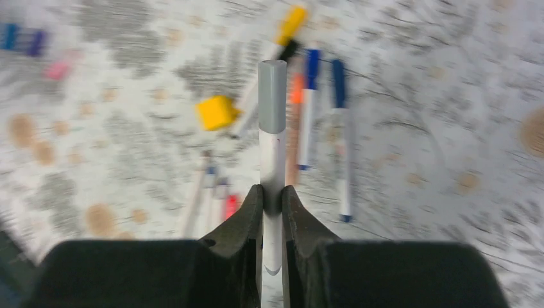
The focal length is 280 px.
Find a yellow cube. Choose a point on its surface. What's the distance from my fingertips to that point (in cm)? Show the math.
Where the fingertips would meet: at (273, 191), depth ≈ 14.9 cm
Yellow cube: at (218, 112), depth ≈ 24.4 cm
Ahead = object depth - fingertip depth = 24.4 - 14.9 = 9.5 cm
Right of the fingertips ≈ -4.9 cm
Down from the fingertips ≈ -5.7 cm
Distance = sqrt(ahead^2 + right^2 + down^2) = sqrt(9.5^2 + (-4.9)^2 + (-5.7)^2) = 12.1 cm
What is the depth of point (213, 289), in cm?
4.7
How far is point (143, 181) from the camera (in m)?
0.297
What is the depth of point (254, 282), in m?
0.088
